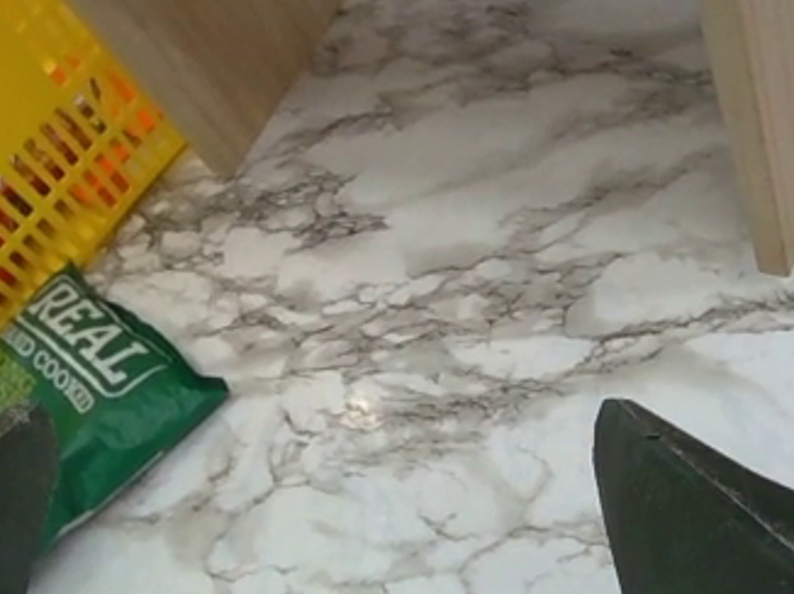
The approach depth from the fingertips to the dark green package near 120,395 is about 24 centimeters.
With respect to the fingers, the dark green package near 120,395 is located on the left.
